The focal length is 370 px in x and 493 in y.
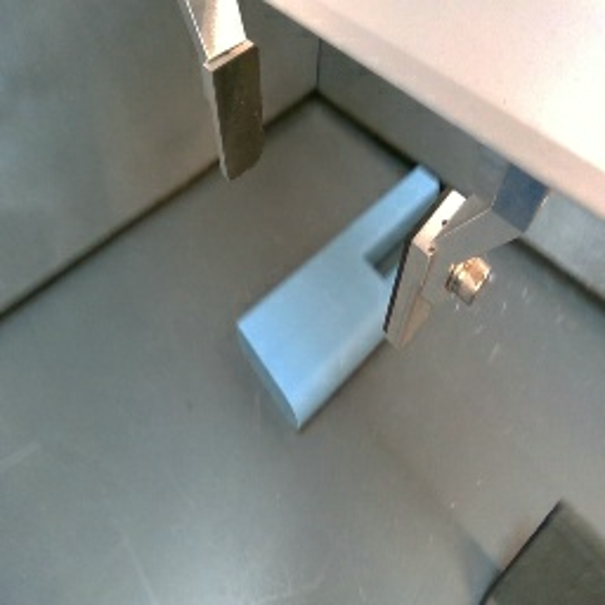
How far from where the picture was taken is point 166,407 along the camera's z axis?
0.19 m

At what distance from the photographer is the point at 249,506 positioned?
170mm

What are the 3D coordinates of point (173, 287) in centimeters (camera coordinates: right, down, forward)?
(-7.6, -0.7, 22.9)

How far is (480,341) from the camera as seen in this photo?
0.21 meters

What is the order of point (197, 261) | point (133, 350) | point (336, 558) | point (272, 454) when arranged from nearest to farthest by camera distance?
point (336, 558) → point (272, 454) → point (133, 350) → point (197, 261)

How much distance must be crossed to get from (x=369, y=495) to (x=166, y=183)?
20.0cm

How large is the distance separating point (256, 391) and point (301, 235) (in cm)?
9.0

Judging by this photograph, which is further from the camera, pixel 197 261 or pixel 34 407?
pixel 197 261

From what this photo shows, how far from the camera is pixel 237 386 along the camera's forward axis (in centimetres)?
19.8

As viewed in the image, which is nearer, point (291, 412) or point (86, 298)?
point (291, 412)

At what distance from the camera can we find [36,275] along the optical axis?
221mm

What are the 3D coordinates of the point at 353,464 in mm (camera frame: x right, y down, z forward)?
(28, 59, 179)

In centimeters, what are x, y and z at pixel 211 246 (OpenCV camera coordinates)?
(-5.6, -2.8, 24.4)

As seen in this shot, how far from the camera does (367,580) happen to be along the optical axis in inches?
6.14

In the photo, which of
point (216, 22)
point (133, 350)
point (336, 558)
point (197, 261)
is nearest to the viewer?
point (216, 22)

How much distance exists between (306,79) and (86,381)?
0.786ft

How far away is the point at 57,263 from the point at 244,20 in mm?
186

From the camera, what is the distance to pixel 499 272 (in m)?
0.23

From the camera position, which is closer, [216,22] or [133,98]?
[216,22]

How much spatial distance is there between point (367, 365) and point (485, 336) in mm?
71

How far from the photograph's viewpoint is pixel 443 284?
0.11m

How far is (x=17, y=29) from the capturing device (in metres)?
0.21

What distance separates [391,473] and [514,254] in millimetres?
144
